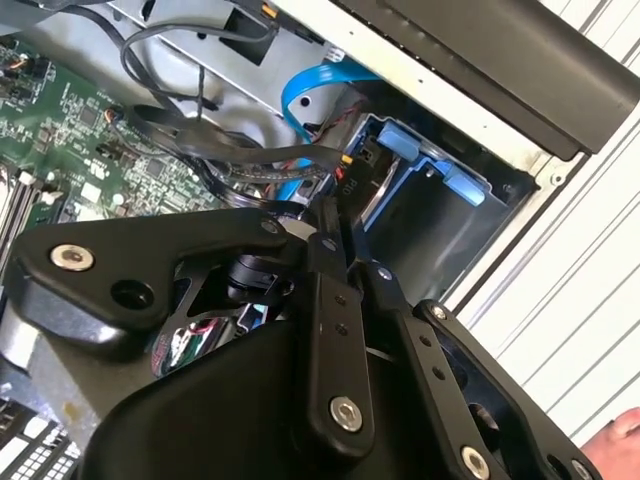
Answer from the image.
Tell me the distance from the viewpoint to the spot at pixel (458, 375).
11 cm

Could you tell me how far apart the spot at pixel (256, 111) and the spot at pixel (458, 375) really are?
24 cm

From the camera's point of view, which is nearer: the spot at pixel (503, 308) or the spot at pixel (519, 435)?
The spot at pixel (519, 435)

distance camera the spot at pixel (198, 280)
10 cm

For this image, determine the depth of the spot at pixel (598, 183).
31 cm

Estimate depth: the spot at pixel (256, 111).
29 cm

